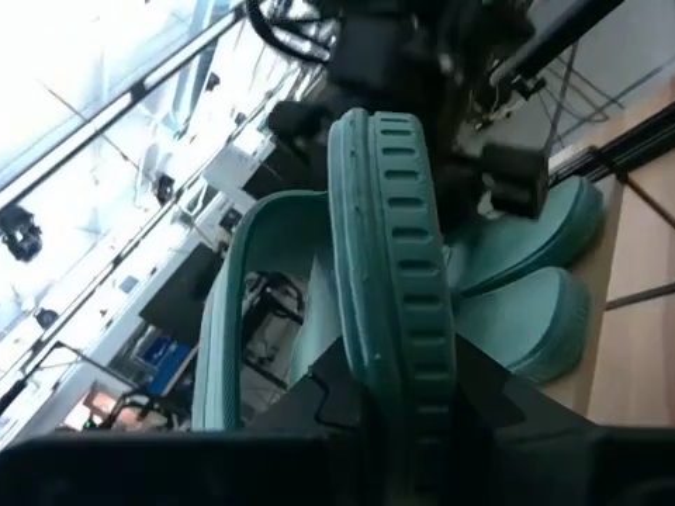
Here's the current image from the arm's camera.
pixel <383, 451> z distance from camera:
8.0 centimetres
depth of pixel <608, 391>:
42.7 centimetres
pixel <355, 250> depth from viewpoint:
8.7 centimetres
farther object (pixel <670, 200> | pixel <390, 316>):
pixel <670, 200>
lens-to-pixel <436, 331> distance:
8.0 centimetres
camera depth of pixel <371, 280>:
8.5 centimetres
